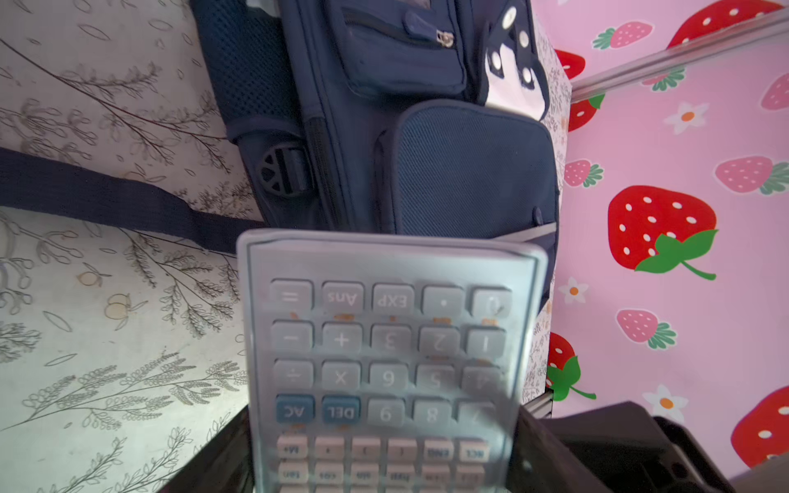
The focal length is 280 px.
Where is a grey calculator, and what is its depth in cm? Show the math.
Position in the image: (390, 325)
Endpoints: (248, 361), (527, 361)
Size in the image = 527 - 248 = 279 px
Real size ≈ 6.9 cm
Distance from the camera = focal length · real size / size in the image = 280 · 6.9 / 279 = 6.9 cm
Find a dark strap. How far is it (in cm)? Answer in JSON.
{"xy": [58, 194], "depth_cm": 13.1}
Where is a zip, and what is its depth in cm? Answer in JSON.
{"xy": [417, 33], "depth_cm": 20.6}
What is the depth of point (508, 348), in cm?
6.9
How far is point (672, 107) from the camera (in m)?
0.590
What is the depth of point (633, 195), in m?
0.619
